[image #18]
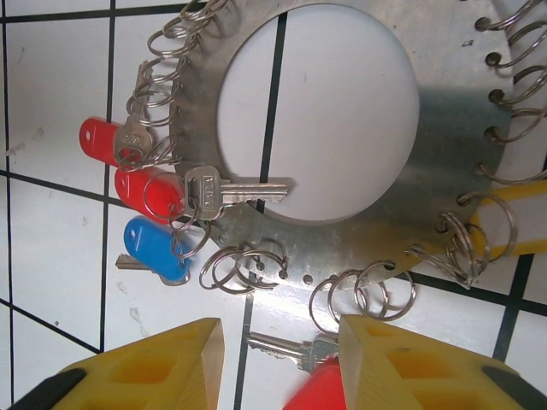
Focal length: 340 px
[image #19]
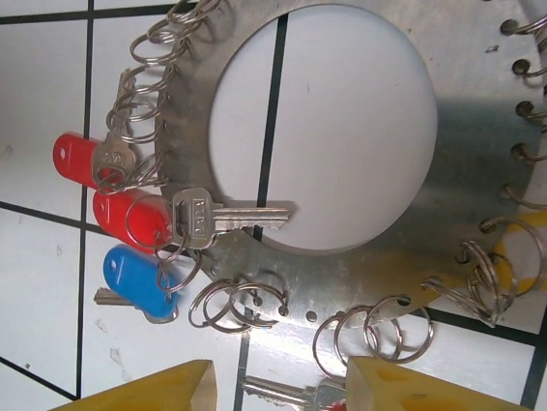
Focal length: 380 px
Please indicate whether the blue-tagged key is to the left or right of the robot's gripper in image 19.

Left.

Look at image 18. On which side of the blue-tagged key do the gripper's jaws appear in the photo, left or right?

Right.

